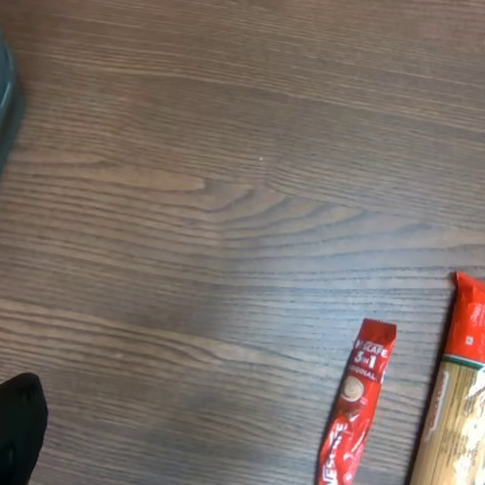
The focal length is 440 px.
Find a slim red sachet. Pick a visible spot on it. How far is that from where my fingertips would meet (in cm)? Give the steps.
Where the fingertips would meet: at (266, 399), depth ~ 9.5 cm
Slim red sachet: at (341, 451), depth ~ 30.5 cm
Forward = object depth - fingertip depth = 30.5 - 9.5 = 21.0 cm
Right of the fingertips ~ 5.0 cm
Down from the fingertips ~ 11.2 cm
Straight-line distance = sqrt(forward**2 + right**2 + down**2) = sqrt(21.0**2 + 5.0**2 + 11.2**2) = 24.3 cm
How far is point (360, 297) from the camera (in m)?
0.340
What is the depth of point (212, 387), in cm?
32.0
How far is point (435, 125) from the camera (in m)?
0.377
